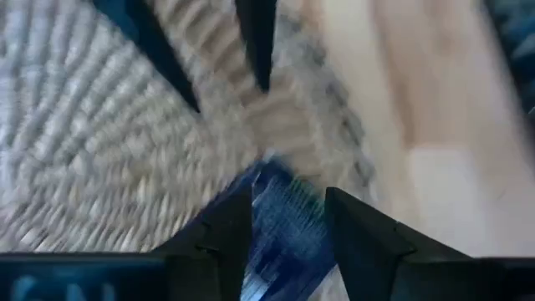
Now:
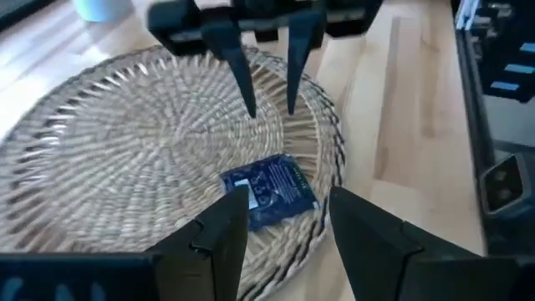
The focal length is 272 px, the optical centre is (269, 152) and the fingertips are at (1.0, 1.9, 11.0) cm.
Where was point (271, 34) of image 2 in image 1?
out of view
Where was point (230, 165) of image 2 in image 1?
[168, 217]
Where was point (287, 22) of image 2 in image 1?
out of view
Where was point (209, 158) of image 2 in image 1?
[117, 217]
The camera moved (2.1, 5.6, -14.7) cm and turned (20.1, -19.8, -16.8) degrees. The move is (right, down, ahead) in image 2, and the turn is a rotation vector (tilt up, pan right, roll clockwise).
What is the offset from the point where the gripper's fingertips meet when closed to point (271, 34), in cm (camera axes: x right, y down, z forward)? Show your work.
Same point in image 1: out of view, so can't triangulate
Estimated depth ≈ 24.6 cm
Right of the camera = (x - centre x) · depth / focal length = (271 - 269) · 24.6 / 272 = 0.2 cm
Down from the camera = (y - centre y) · depth / focal length = (34 - 152) · 24.6 / 272 = -10.7 cm
Offset = (right, down, depth) - fingertips = (0.2, -10.7, 24.6) - (1.0, 1.9, 11.0) = (-0.8, -12.6, 13.6) cm
If I closed now, would that point be between the fingertips? no
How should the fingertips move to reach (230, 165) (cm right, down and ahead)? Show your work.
Same point in image 1: (168, 217)
Lens distortion: small
Without the rotation = (168, 217) rotated by (-20.1, 19.8, 16.8) degrees = (230, 299)
Disparity in y = 299 - 165 = 134 px
Pixels from centre = 299 - 152 = 147 px
Depth = (focal length · move down - pixels from centre · move ahead) / disparity = (272 · 5.6 - 147 · (-14.7)) / 134 = (1523.2 - (-2160.9)) / 134 = 3684.1 / 134 = 27.5 cm
Right of the camera = (x - centre x) · depth / focal length = (230 - 269) · 27.5 / 272 = -3.9 cm
Down from the camera = (y - centre y) · depth / focal length = (165 - 152) · 27.5 / 272 = 1.3 cm
Offset = (right, down, depth) - fingertips = (-3.9, 1.3, 27.5) - (1.0, 1.9, 11.0) = (-4.9, -0.6, 16.5) cm
If I closed now, would that point be between the fingertips? no
